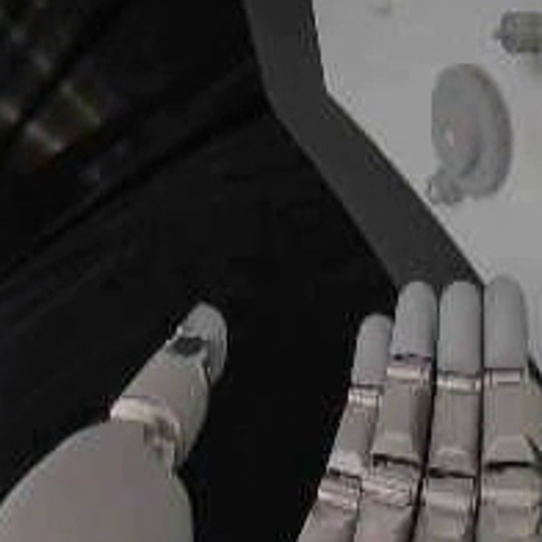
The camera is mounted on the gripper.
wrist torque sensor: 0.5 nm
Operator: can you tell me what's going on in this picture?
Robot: a grey robotic hand with jointed fingers is held open over a dark area, next to a pale surface with a round grey part on it.
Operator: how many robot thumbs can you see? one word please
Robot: one
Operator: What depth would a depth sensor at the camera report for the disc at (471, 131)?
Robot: The camera is 184 mm from the disc at (471, 131).
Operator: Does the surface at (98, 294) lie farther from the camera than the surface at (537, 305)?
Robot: yes
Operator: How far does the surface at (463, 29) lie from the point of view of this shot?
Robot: 179 mm, roughly.
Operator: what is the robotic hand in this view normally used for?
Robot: gripping and handling objects
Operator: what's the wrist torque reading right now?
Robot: the wrist torque sensor reads 0.5 nm.
